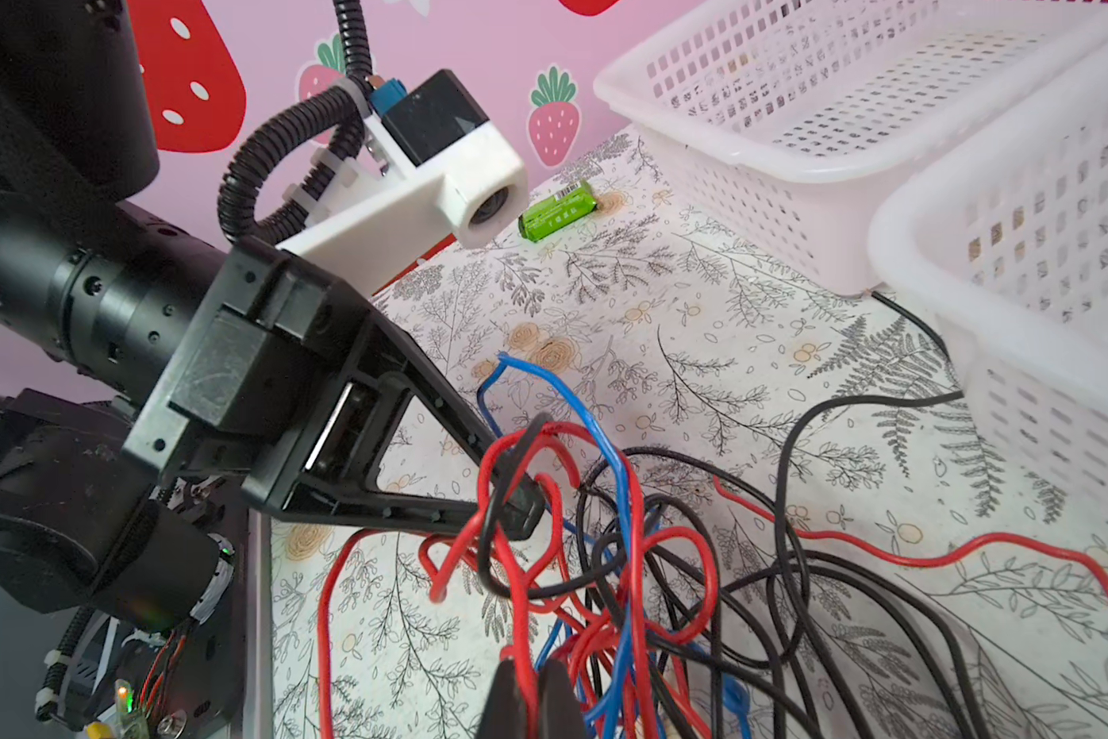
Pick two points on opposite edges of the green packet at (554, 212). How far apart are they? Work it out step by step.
Physical size ≈ 7.4 cm
Opposite edges: (520, 232), (592, 192)
Apparent size = √((592 - 520)² + (232 - 192)²) = 82 px
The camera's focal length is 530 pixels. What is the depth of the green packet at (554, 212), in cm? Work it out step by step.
Depth = focal length × physical size / apparent size = 530 × 7.4 / 82 = 47.8 cm
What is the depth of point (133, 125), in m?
0.157
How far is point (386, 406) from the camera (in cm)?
17.6
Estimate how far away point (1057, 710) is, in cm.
17.0
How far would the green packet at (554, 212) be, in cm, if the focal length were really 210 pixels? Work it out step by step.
Depth = focal length × physical size / apparent size = 210 × 7.4 / 82 = 19.0 cm
